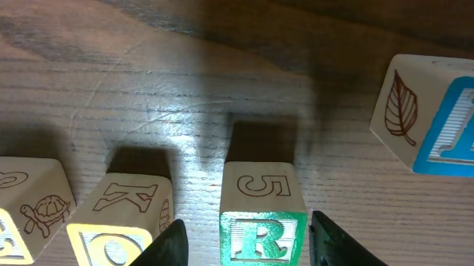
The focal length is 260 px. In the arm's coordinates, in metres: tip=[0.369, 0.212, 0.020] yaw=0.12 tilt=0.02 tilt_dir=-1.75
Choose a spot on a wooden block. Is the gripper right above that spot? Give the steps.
Wooden block: pixel (124, 216)
Going straight down, the gripper lands at: (240, 237)
Offset right in the image ≈ -0.042 m
Offset up in the image ≈ 0.007 m
Image right, in the arm's axes = (cos(yaw), sin(yaw)) = (cos(0.12), sin(0.12)) = (0.993, 0.120)
Image up, in the arm's axes = (-sin(yaw), cos(yaw)) = (-0.120, 0.993)
Move = offset right × image right + offset up × image up = -0.042 × (0.993, 0.120) + 0.007 × (-0.120, 0.993) = (-0.043, 0.002) m
New position = tip + move = (0.369, 0.212) + (-0.043, 0.002) = (0.326, 0.214) m
Length of the move = √((-0.043)² + 0.002²) = 0.043 m
Lined up (within 0.02 m)? 0.043 ≥ 0.02, so no
